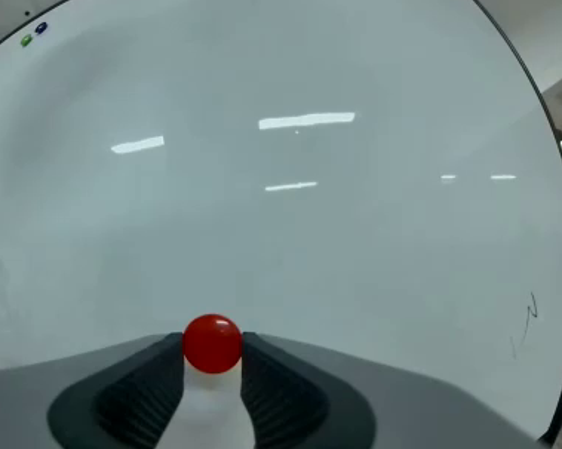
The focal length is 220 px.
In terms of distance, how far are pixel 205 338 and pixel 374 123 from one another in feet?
0.692

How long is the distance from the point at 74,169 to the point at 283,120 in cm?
20.3

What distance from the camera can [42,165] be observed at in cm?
14.6

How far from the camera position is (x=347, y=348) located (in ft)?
0.539

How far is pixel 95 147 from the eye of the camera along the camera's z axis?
0.518ft

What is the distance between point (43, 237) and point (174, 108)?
0.182 m

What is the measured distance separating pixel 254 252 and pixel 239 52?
19.5 cm

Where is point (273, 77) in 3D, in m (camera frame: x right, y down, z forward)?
(0.000, -0.135, 0.189)

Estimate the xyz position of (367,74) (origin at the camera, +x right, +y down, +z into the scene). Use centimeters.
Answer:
(9.2, -14.4, 20.3)

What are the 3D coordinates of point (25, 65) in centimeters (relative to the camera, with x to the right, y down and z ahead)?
(-38.3, -27.0, 16.0)

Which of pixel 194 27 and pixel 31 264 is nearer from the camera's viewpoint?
pixel 31 264

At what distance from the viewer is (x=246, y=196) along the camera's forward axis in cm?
17.0

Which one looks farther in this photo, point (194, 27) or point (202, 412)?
point (194, 27)

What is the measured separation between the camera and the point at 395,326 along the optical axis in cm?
17.2

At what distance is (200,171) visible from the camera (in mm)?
168

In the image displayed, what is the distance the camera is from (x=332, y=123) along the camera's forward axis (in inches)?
7.42

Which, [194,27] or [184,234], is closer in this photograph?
[184,234]

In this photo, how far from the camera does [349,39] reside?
8.27 inches

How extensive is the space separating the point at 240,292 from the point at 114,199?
5.21 inches

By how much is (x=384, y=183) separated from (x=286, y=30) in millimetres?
186

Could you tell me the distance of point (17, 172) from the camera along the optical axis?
14.0 centimetres
